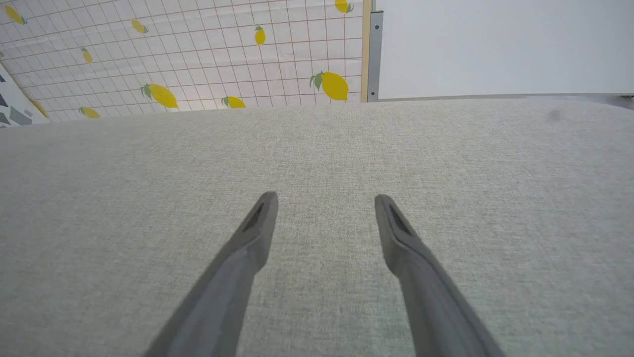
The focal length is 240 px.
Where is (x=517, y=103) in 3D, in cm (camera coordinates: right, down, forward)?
(21.4, -7.7, 25.4)

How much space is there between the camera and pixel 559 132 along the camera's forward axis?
205mm

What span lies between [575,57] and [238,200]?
118.6 centimetres

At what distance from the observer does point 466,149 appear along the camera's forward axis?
18.7 centimetres

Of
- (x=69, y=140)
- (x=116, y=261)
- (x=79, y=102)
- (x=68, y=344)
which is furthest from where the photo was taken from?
(x=79, y=102)

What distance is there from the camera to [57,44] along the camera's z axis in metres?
0.74

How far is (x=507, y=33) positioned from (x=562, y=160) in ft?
2.80

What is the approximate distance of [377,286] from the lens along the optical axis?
4.31 inches

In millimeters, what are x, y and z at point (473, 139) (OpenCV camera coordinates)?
(129, -31, 200)

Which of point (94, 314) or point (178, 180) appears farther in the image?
point (178, 180)

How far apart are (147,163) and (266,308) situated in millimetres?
171

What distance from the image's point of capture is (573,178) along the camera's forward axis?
15.6 cm

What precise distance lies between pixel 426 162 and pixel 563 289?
0.329ft

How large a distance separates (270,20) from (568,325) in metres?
0.78

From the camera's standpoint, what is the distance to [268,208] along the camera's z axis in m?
0.09

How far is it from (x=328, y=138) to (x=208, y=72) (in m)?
0.72

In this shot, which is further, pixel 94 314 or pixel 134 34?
pixel 134 34

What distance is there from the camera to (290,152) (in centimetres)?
20.1

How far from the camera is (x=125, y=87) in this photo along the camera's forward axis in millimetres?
826

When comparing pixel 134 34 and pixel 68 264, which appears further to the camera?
pixel 134 34

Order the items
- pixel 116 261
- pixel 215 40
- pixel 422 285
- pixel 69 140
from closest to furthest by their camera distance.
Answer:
1. pixel 422 285
2. pixel 116 261
3. pixel 69 140
4. pixel 215 40

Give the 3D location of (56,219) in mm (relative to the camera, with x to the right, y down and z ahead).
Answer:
(-179, 30, 159)

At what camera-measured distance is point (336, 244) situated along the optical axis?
0.420ft
